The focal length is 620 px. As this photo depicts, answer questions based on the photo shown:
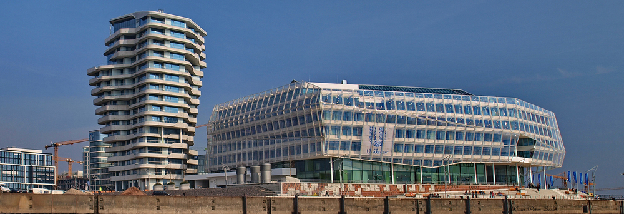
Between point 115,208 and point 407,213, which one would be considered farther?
point 407,213

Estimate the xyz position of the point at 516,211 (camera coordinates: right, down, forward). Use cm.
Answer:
(2495, 1272, 7488)

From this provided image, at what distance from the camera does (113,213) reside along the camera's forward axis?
54781mm

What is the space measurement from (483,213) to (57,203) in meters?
46.6

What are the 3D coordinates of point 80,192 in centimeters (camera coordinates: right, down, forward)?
(-2769, 1020, 7369)

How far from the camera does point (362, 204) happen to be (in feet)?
216

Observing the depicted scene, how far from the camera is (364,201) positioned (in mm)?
65938

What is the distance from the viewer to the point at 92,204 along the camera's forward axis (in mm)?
54312

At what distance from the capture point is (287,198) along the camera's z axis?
62281mm

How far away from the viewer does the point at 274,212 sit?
6112 centimetres

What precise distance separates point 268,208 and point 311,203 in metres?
4.66

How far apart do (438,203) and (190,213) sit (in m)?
28.9

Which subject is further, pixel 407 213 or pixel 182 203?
pixel 407 213

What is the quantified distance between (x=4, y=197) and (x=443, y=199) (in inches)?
1782

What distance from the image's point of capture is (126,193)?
250ft

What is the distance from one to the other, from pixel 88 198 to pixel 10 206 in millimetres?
6205

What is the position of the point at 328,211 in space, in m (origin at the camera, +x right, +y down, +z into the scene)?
(1.71, 10.81, 63.66)

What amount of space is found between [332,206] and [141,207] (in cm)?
1952

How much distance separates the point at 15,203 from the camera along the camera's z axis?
51188 millimetres

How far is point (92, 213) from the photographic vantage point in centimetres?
5416

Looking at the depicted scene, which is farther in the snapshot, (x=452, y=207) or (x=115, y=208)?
(x=452, y=207)
